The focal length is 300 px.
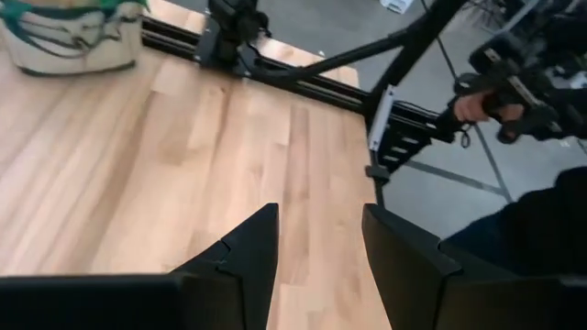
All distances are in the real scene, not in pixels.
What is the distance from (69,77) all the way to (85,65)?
0.04m

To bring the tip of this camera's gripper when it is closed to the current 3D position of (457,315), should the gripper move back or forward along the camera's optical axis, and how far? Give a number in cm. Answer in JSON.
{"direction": "back", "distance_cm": 5.6}

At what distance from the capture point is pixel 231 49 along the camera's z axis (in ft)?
2.03

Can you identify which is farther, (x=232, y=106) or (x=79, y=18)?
(x=232, y=106)

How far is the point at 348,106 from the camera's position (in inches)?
29.00

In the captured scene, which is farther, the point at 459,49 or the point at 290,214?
the point at 459,49

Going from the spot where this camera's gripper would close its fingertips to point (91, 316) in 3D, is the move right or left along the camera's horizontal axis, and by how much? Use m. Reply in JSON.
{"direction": "left", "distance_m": 0.036}

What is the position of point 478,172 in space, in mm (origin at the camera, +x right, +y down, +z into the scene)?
(1439, 41, 2326)

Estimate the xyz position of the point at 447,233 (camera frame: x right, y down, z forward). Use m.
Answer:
(0.941, 0.409, 1.838)

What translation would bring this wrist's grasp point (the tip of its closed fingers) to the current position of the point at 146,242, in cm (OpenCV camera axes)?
(-21.8, 8.5, 30.0)

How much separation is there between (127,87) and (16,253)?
312 mm

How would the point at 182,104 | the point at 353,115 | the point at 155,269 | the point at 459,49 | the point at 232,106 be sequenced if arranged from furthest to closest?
the point at 459,49 → the point at 353,115 → the point at 232,106 → the point at 182,104 → the point at 155,269

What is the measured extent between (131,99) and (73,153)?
13.9cm

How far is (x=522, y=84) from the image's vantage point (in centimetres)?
48.1

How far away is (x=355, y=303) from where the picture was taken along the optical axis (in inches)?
18.63

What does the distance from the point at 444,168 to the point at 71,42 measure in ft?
7.45

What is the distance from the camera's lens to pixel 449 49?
3.41m

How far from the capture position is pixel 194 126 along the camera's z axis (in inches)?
21.47

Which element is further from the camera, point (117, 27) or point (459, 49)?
point (459, 49)

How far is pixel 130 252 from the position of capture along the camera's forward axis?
39.6 centimetres

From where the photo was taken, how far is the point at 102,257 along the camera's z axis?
1.250 feet

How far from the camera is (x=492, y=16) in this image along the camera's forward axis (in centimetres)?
454.3

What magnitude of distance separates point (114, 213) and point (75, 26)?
274 mm

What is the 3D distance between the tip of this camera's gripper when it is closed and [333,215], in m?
0.45

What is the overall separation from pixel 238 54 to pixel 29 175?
0.43m

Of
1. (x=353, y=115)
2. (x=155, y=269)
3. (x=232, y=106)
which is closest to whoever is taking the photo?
(x=155, y=269)

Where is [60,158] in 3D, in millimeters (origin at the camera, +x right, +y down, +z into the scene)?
(-344, -14, 428)
